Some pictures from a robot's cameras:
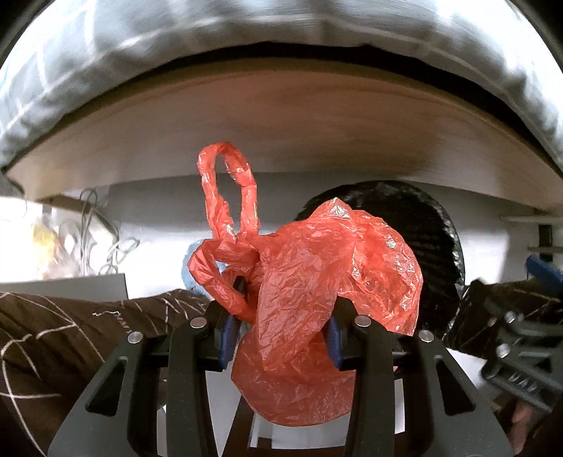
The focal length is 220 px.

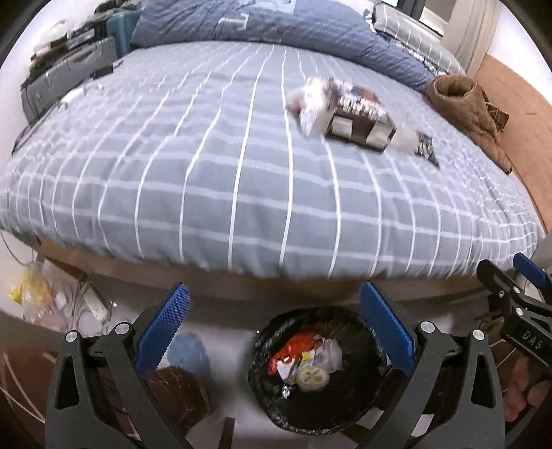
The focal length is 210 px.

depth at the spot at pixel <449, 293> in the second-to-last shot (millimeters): 242
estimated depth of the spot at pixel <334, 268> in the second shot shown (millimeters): 195
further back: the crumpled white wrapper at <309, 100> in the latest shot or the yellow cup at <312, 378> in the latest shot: yellow cup
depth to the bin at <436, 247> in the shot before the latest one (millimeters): 267
